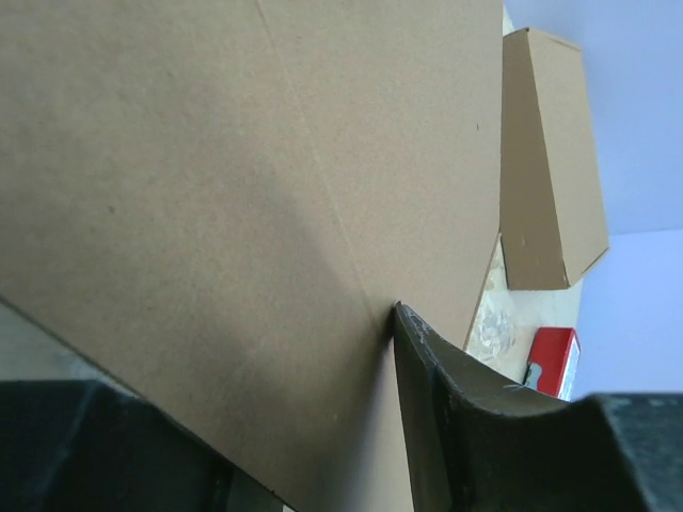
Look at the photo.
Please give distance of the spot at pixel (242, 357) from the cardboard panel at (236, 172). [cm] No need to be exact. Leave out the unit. 3
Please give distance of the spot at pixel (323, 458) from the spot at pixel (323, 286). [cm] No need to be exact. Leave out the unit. 4
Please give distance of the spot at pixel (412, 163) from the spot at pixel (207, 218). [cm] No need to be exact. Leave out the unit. 9
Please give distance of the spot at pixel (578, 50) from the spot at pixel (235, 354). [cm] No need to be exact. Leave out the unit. 59
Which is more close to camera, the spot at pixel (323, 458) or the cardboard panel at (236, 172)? cardboard panel at (236, 172)
